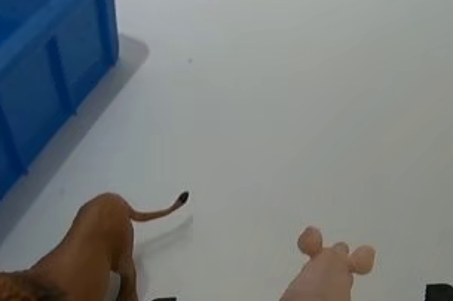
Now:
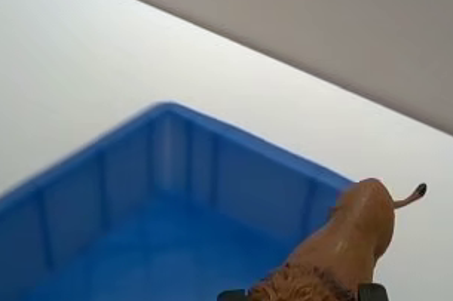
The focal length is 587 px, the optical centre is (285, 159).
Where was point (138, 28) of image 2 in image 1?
out of view
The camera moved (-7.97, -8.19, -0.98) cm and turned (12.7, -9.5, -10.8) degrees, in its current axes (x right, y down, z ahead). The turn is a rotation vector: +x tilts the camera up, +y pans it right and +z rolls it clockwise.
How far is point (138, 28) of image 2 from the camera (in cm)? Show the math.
In image 1: out of view, so can't triangulate
Depth ~ 65.5 cm
